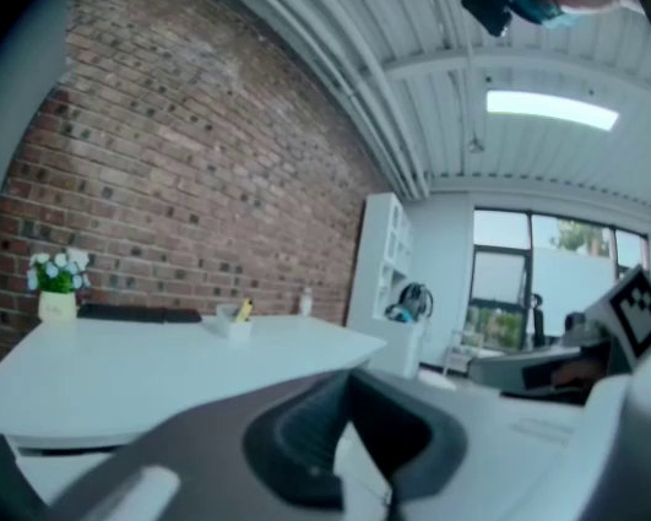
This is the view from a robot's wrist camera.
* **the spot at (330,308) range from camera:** 1482 millimeters.
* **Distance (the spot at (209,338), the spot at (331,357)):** 399 millimeters.
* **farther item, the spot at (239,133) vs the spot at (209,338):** The spot at (239,133).
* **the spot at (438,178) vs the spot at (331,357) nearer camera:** The spot at (331,357).
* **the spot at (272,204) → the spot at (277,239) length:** 199 millimeters.
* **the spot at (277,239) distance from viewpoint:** 1047 millimeters.
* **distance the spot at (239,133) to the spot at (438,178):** 2735 millimeters.
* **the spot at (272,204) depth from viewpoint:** 1002 millimeters.
